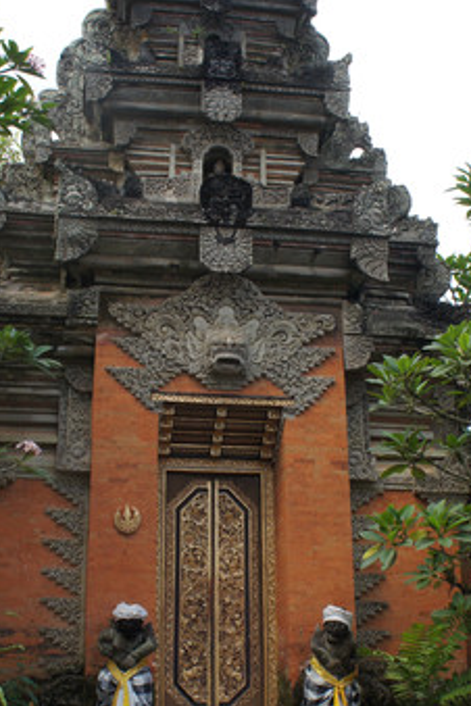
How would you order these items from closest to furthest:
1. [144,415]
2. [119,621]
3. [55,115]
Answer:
[119,621]
[144,415]
[55,115]

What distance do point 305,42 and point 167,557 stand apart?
6939 millimetres

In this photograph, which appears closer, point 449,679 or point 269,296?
point 449,679

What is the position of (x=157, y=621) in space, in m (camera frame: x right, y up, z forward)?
(-0.75, -2.55, 9.26)

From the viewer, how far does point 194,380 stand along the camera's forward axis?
32.8ft

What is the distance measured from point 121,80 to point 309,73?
7.85 ft

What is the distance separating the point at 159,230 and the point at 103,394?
5.80ft

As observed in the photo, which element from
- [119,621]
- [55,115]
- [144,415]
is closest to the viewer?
[119,621]

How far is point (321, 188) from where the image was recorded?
12.0 m

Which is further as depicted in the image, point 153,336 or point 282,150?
point 282,150

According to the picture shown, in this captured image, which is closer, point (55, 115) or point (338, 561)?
point (338, 561)

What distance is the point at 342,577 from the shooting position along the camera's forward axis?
9.36 meters

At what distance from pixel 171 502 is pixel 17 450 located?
1.63 metres

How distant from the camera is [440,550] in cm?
828

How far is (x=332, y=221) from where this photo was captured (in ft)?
34.2

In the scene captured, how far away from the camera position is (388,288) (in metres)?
11.3

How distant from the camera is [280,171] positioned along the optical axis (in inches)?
474

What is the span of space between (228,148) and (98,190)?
180 cm

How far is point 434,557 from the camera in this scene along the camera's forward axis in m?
8.25

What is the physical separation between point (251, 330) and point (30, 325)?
2263 millimetres

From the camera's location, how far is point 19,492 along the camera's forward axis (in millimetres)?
9611

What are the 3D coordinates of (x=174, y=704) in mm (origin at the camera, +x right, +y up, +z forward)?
(-589, -3359, 9218)

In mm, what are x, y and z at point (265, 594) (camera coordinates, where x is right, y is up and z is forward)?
(299, -2392, 9657)
